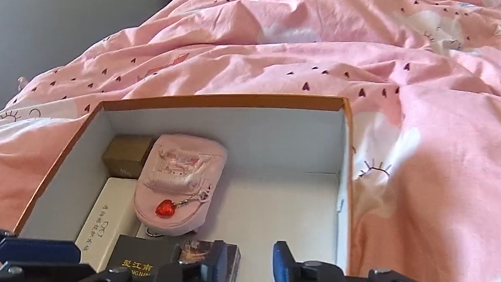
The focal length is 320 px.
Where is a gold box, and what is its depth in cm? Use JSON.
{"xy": [127, 153], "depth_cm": 37.3}
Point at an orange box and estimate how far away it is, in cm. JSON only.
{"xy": [349, 163], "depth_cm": 25.5}
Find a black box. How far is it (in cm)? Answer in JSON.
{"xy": [138, 261], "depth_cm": 29.6}
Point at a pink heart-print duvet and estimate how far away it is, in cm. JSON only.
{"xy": [446, 98], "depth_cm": 32.2}
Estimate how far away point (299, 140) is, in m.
0.350
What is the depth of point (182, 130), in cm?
37.3
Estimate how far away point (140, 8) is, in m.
1.733
